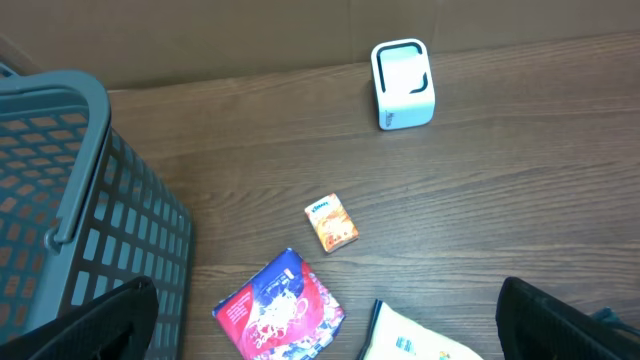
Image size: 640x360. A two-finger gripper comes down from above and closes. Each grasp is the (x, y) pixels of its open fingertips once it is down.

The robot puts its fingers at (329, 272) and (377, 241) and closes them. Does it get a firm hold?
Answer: No

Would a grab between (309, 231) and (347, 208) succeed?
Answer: Yes

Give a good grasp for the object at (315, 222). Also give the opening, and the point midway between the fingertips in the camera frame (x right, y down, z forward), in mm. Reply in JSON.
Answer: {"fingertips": [[310, 236], [353, 214]], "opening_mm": 74, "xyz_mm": [17, 68, 495]}

